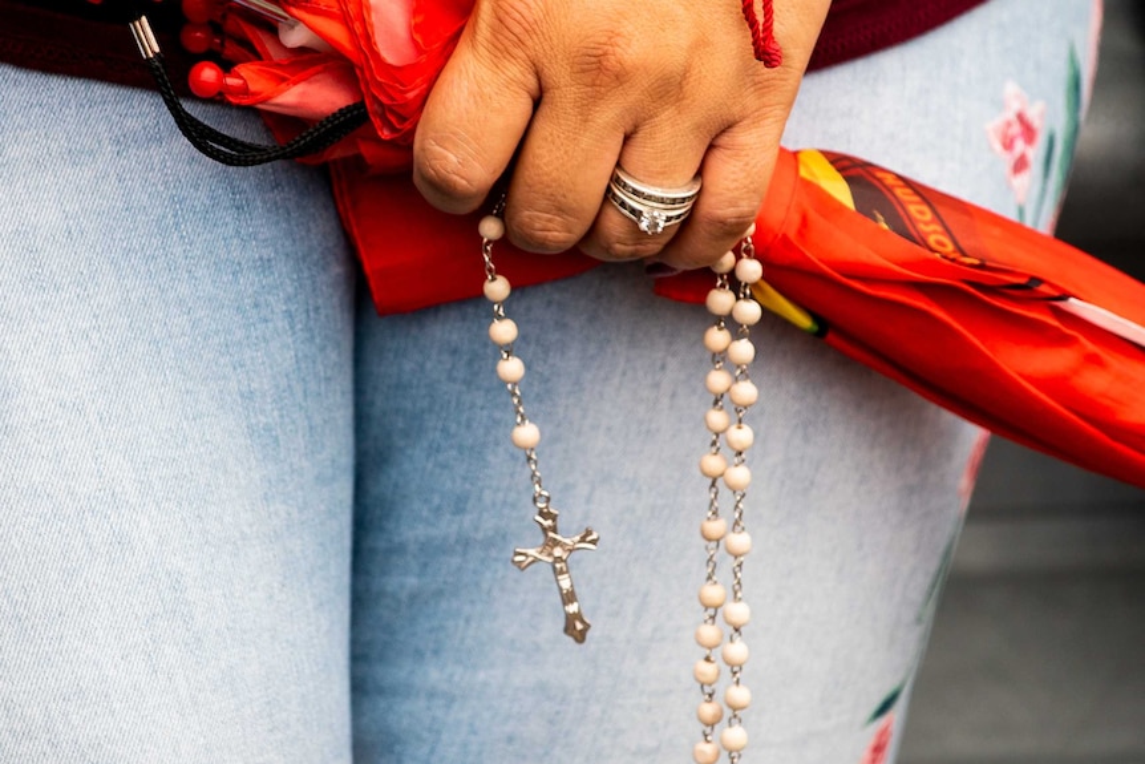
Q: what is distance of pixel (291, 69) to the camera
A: 40.7 cm
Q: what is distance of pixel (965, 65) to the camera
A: 48.1 cm
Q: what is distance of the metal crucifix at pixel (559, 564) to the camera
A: 44.4 cm
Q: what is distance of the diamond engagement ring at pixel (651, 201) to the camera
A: 39.4 cm
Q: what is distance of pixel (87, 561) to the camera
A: 39.6 cm
